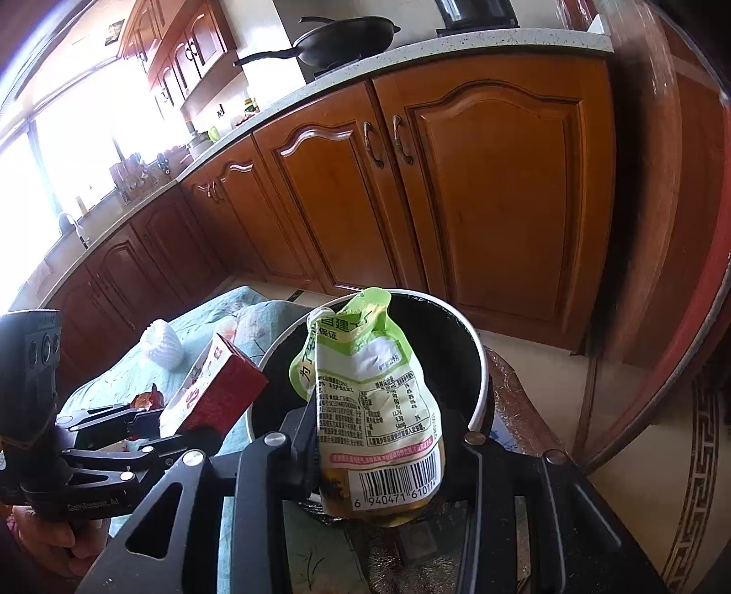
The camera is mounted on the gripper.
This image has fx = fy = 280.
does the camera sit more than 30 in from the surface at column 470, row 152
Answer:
Nope
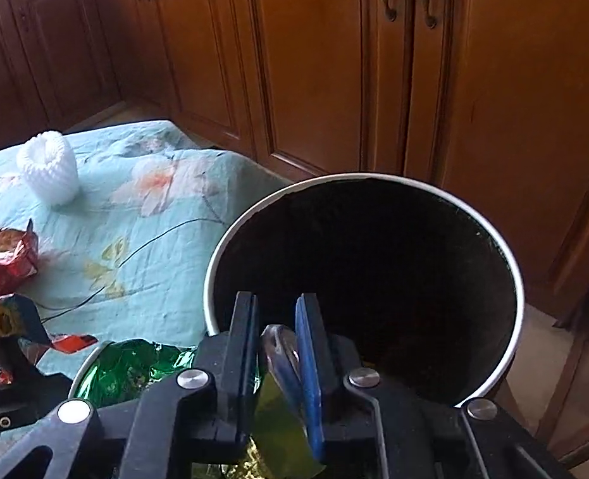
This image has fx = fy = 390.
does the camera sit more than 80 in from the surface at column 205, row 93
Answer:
Nope
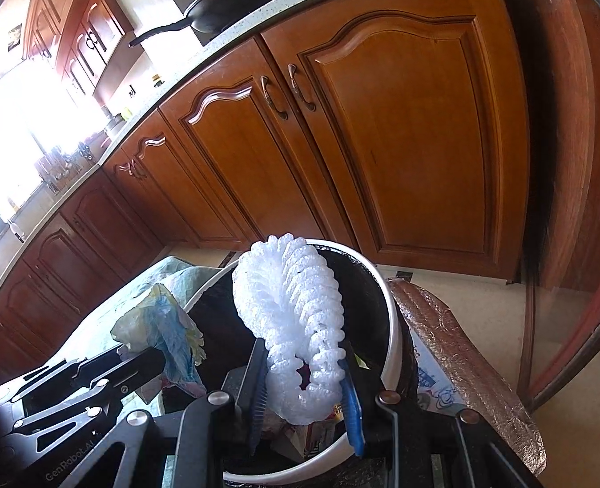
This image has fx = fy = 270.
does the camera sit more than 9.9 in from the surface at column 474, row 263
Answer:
Yep
